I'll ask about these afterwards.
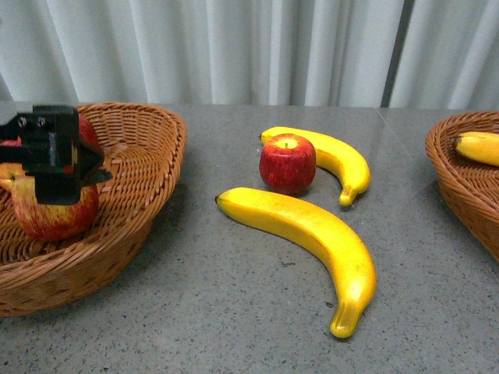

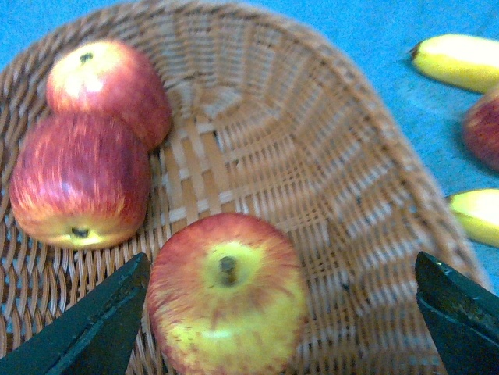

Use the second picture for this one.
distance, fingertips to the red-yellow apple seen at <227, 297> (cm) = 3
